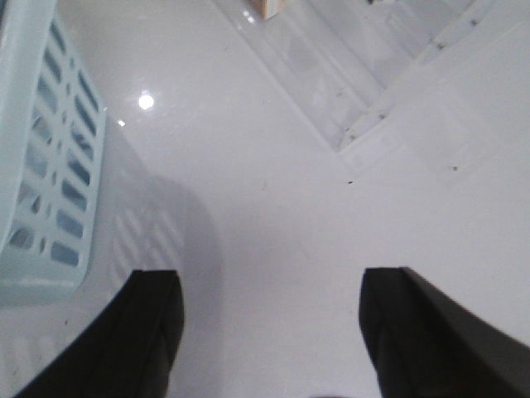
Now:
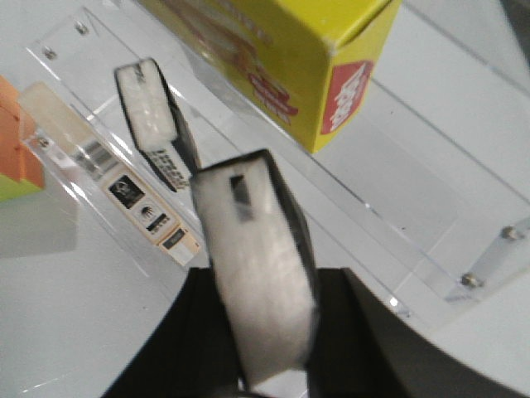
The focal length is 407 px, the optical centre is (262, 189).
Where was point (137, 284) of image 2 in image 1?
[218, 37]
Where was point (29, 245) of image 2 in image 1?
out of view
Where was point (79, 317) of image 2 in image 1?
[166, 55]
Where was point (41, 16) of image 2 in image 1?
out of view
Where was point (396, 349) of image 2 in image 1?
on the gripper
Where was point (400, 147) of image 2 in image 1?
out of view
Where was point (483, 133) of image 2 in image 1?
out of view
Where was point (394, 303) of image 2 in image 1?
[448, 79]
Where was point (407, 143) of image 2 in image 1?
out of view
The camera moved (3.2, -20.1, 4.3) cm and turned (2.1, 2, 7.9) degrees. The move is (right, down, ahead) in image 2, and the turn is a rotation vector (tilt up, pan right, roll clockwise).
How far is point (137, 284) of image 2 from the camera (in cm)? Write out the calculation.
In image 1: (218, 37)
Lens distortion: small
Without the rotation = (218, 37) rotated by (-2.1, -2, -7.9) degrees = (185, 61)
Disparity in y = 61 - 284 = -223 px
Pixels from centre = 61 - 189 = -128 px
Depth = (focal length * move down - pixels from centre * move ahead) / disparity = (407 * (-20.1) - (-128) * 4.3) / (-223) = (-8180.7 - (-550.4)) / (-223) = -7630.3 / (-223) = 34.2 cm
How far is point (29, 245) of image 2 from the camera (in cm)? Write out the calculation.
In image 1: out of view, so can't triangulate
Estimated depth: about 35.7 cm
